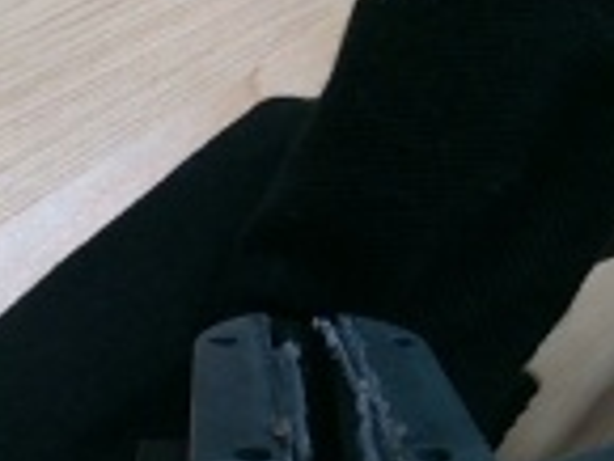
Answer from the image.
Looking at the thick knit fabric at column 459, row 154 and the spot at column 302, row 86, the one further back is the spot at column 302, row 86.
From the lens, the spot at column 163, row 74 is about twenty-one centimetres away.
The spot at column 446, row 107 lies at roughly ten centimetres from the camera.
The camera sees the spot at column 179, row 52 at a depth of twenty-two centimetres.
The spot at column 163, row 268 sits eleven centimetres from the camera.
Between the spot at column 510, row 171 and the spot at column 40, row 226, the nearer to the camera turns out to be the spot at column 510, row 171.
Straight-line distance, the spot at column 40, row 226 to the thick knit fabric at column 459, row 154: ten centimetres.
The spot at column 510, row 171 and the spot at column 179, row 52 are thirteen centimetres apart.
